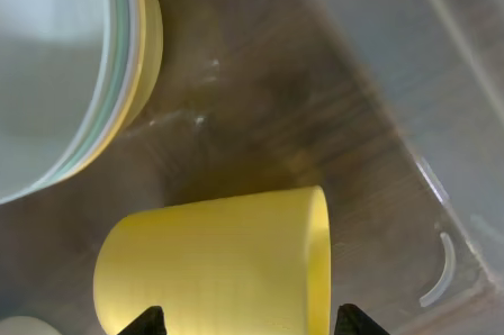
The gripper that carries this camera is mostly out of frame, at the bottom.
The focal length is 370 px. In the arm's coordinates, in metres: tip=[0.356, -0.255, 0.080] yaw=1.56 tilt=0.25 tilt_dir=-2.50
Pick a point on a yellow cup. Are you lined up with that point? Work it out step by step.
Yellow cup: pixel (215, 289)
Where the gripper would land: (258, 301)
Offset right in the image: about -0.015 m
Offset up in the image: about 0.000 m
Image right, in the arm's axes = (cos(yaw), sin(yaw)) = (cos(1.56), sin(1.56)) = (0.011, 1.000)
Image up, in the arm's axes = (-sin(yaw), cos(yaw)) = (-1.000, 0.011)
Move = offset right * image right + offset up * image up = -0.015 * (0.011, 1.000) + 0.000 * (-1.000, 0.011) = (0.000, -0.015) m
Target = tip + move = (0.356, -0.255) + (0.000, -0.015) = (0.356, -0.270) m
Length of the move = sqrt(0.000^2 + (-0.015)^2) = 0.015 m
Lined up (within 0.02 m)? 0.015 < 0.02, so yes
